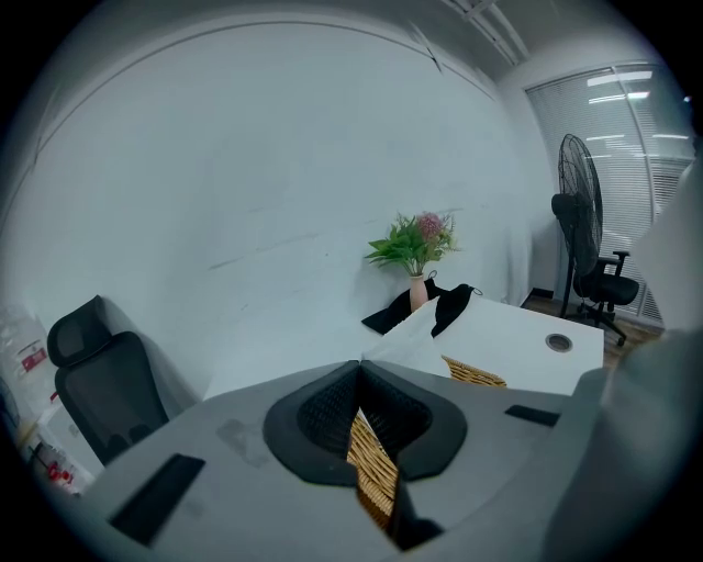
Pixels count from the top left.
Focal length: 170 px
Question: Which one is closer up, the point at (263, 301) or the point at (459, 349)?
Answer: The point at (459, 349).

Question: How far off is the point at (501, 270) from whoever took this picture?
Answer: 923 millimetres.

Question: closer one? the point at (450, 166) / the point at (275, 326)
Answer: The point at (275, 326).

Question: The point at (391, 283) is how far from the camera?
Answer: 571 millimetres.

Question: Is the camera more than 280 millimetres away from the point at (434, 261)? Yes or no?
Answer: Yes.

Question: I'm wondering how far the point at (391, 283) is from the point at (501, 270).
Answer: 956 millimetres.

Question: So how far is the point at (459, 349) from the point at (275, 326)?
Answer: 480 millimetres.

